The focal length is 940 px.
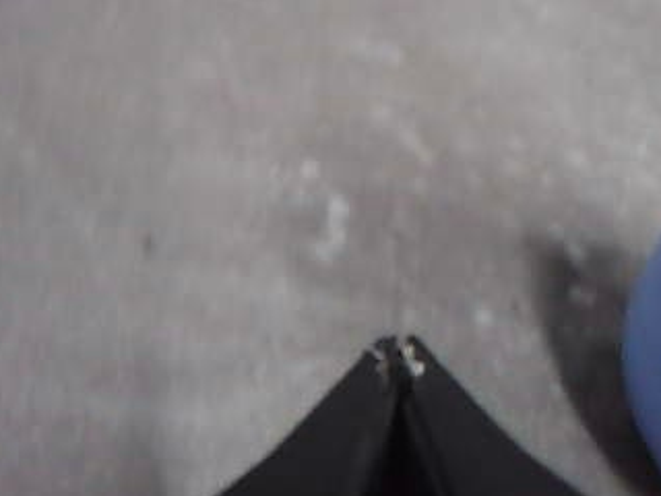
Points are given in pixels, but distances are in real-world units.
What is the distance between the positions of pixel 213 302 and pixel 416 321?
0.255 feet

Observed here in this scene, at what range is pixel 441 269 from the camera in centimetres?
36.7

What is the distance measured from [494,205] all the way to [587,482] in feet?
0.468

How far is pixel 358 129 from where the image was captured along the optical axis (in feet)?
1.360

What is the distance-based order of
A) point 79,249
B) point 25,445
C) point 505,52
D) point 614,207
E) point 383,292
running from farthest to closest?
point 505,52
point 614,207
point 383,292
point 79,249
point 25,445

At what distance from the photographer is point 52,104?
33.3 centimetres

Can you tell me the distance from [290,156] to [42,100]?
96 millimetres

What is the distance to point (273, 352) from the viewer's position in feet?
0.971

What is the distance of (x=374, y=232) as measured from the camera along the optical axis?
14.36 inches

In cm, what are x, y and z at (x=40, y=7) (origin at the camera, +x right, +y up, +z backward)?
(-11.3, 9.4, -37.0)

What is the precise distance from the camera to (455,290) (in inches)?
14.26

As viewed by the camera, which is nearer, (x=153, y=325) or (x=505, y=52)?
(x=153, y=325)

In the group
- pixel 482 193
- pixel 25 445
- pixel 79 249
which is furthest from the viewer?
pixel 482 193

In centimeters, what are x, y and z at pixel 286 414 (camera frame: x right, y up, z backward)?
(-1.3, -4.9, -28.1)

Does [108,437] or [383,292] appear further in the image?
[383,292]

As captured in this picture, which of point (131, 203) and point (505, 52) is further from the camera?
point (505, 52)

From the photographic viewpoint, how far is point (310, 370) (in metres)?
0.298

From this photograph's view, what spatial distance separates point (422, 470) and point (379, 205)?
281 mm

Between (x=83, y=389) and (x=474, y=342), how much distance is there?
147 mm

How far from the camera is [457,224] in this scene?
0.396 m

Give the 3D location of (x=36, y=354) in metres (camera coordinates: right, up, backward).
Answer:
(-0.078, -0.028, -0.258)

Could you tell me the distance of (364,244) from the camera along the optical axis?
35.6 centimetres
